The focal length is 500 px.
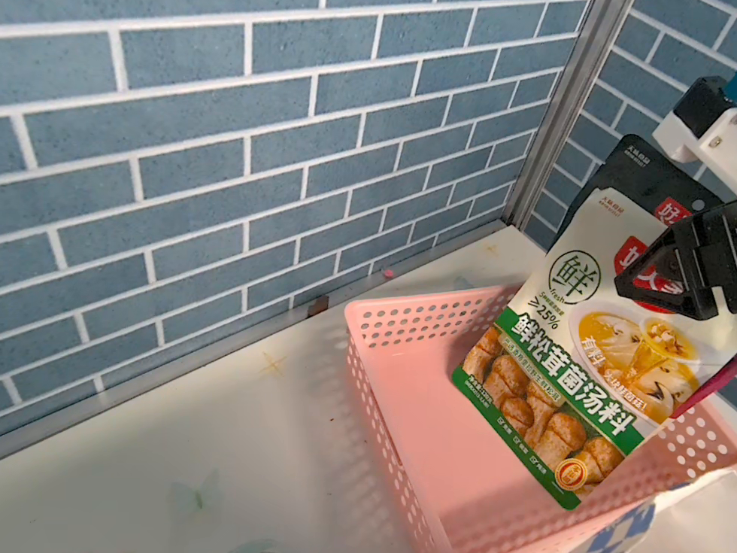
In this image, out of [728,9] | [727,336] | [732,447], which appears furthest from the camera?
[728,9]

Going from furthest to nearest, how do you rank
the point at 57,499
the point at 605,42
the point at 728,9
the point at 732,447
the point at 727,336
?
the point at 605,42 → the point at 728,9 → the point at 732,447 → the point at 57,499 → the point at 727,336

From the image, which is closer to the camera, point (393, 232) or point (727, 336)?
point (727, 336)

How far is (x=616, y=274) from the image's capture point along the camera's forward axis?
1.262 ft

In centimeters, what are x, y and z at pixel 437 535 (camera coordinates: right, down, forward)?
(5.0, 17.6, 35.4)

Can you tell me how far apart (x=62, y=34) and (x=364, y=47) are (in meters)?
0.23

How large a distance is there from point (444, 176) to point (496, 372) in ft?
0.81

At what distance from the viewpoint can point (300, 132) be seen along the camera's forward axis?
0.45 m

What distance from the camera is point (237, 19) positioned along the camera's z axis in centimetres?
35.5

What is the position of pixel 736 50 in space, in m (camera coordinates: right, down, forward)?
(0.396, -0.225, 0.541)

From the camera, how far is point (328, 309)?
0.60m

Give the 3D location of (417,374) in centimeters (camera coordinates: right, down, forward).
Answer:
(5.4, 10.4, 55.2)

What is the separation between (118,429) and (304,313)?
21.9 centimetres

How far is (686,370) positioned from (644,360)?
0.03 metres

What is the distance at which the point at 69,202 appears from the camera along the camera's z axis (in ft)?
1.16

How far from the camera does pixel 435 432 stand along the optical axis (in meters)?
0.51

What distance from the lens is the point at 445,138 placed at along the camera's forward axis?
1.919 feet

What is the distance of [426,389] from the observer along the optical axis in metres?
0.54

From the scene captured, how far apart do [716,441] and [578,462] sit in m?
0.15

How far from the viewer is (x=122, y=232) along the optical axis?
39.3 centimetres

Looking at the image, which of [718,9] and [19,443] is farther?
[718,9]

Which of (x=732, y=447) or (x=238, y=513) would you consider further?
(x=732, y=447)

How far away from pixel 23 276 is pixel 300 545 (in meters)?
0.28
